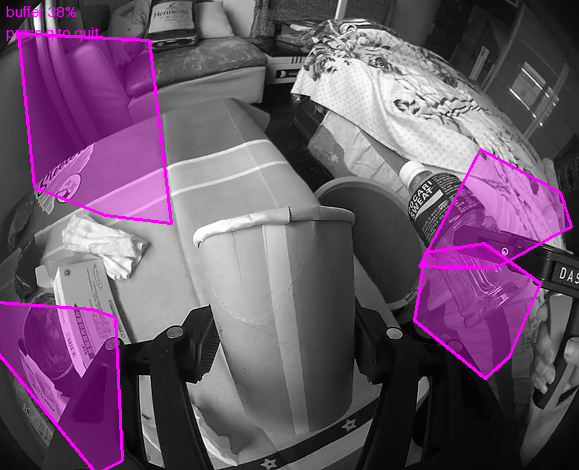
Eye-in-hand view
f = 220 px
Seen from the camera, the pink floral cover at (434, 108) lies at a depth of 13.8 in.
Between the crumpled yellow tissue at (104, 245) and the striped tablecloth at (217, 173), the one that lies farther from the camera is the striped tablecloth.
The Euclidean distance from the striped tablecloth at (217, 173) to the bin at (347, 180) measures 8.6 in.
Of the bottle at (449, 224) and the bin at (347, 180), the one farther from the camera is the bin.
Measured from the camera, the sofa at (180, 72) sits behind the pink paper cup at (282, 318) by 22.9 in.
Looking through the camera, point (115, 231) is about 7.8 in away.
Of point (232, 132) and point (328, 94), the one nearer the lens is point (232, 132).
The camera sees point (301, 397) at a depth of 2.4 in.
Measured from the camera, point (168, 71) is 24.4 in away.
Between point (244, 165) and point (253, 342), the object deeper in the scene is point (244, 165).
